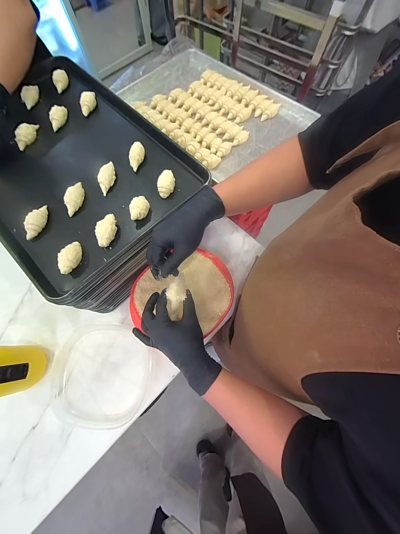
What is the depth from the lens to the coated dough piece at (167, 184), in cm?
44.5
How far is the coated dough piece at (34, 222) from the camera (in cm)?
41.5
